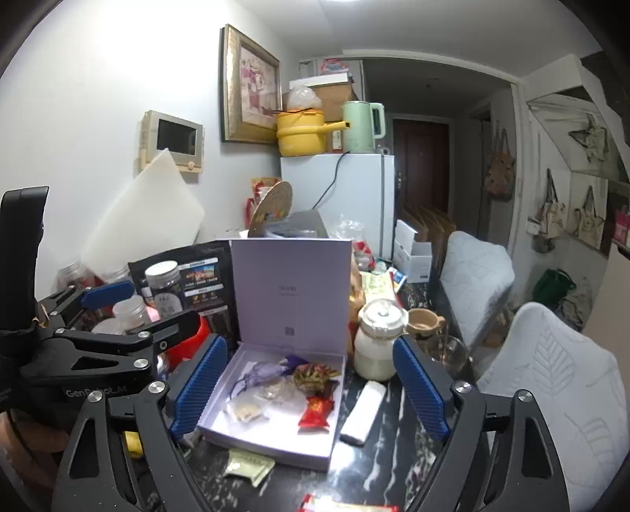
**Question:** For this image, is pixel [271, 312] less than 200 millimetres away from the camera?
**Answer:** no

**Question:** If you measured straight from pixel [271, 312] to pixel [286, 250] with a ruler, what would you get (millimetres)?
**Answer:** about 126 millimetres

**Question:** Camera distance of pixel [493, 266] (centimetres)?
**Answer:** about 55.1 centimetres

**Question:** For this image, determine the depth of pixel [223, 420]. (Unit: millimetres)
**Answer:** about 362 millimetres

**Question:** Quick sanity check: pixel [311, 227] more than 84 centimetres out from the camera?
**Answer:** no

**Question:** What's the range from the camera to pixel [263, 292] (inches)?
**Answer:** about 17.8 inches

